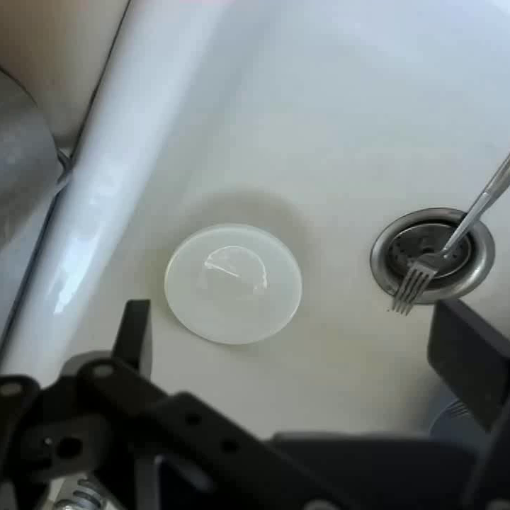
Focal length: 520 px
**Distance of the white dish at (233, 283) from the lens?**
~53.6 cm

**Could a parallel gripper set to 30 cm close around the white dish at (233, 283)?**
Yes

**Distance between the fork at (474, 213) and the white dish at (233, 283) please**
~23.5 cm

